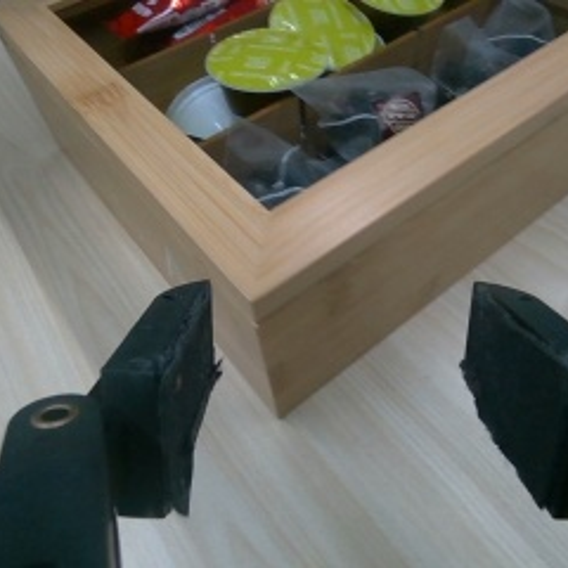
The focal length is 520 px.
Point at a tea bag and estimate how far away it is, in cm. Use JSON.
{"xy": [372, 102], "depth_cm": 19.8}
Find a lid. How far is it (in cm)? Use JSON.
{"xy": [266, 60], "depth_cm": 21.7}
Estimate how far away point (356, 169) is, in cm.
16.7
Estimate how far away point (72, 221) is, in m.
0.283
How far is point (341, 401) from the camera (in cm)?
21.2
